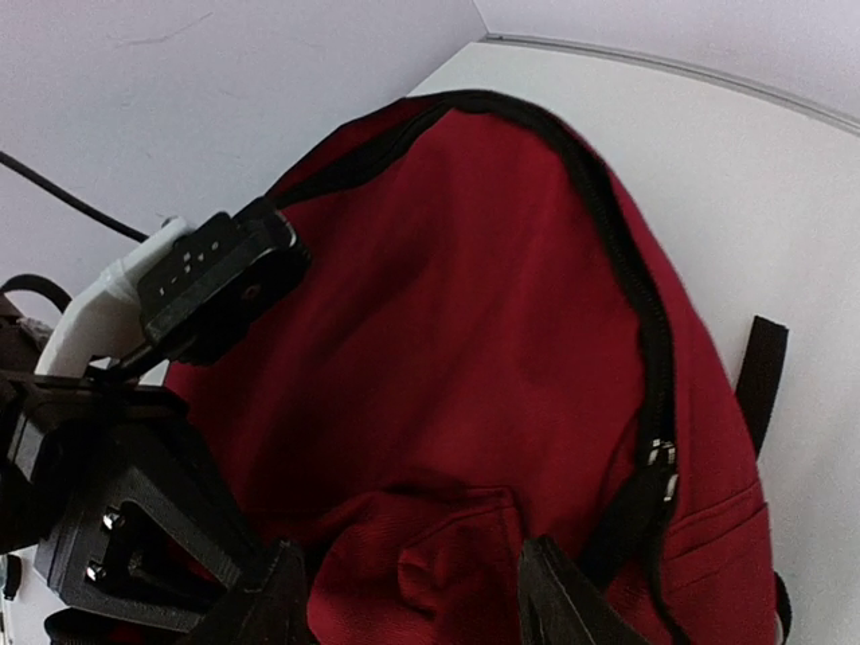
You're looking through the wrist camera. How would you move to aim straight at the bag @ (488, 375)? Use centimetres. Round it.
2 cm right; 1 cm up
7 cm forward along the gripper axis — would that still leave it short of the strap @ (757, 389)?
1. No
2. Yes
2
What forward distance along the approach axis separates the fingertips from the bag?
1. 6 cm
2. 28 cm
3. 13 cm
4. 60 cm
1
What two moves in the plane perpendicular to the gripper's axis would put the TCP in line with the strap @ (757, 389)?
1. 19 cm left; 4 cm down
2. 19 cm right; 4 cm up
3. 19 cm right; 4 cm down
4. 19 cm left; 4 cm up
3
